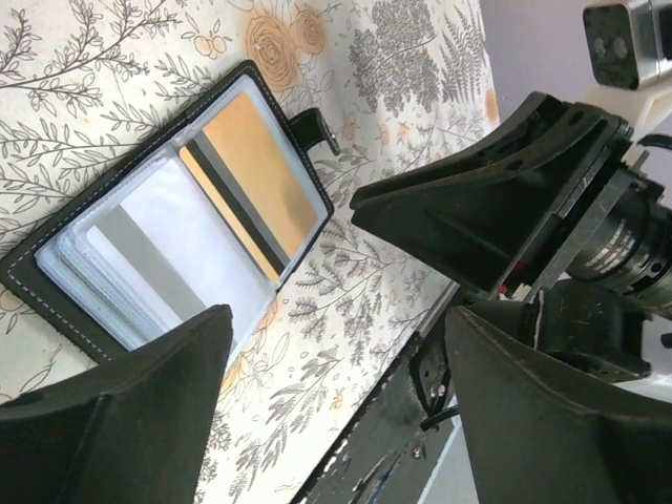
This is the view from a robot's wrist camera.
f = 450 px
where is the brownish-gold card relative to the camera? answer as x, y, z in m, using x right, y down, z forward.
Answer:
(-0.053, -0.045, 0.225)
